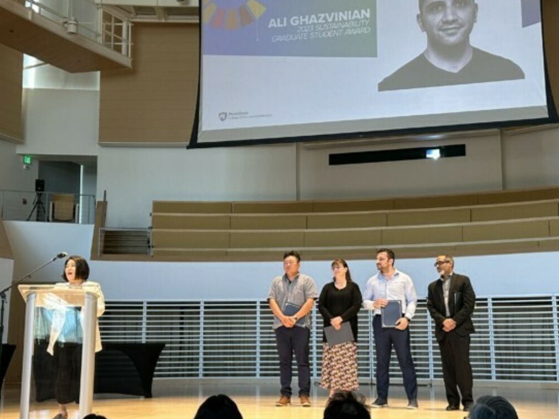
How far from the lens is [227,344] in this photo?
10.8 m

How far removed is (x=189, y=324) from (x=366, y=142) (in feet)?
14.9

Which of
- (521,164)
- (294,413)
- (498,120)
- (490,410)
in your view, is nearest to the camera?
(490,410)

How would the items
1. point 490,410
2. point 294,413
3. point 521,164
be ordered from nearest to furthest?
point 490,410 < point 294,413 < point 521,164

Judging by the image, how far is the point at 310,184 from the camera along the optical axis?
13179 millimetres

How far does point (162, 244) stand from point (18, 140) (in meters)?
3.90

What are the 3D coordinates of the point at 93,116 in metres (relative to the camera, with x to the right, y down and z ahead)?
(-3.35, -1.67, 13.60)

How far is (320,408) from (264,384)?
4046 mm

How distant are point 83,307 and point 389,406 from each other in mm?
2853

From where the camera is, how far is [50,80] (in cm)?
1415

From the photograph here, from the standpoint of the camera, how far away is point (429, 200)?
40.1ft

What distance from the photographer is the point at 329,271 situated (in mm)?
10340

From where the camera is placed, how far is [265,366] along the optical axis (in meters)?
10.7

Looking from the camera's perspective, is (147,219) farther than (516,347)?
Yes

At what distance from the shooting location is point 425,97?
31.1 feet

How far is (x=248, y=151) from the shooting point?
522 inches

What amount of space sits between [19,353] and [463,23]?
312 inches

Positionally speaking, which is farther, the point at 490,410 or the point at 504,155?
the point at 504,155

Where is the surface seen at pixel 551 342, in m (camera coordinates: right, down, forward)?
(3.48, 1.70, 9.54)

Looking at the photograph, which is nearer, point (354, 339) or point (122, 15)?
point (354, 339)

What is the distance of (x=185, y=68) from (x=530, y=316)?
7.22 meters

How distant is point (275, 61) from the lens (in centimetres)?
1005

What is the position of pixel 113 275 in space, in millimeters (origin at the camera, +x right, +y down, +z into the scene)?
(-2407, 954, 10869)
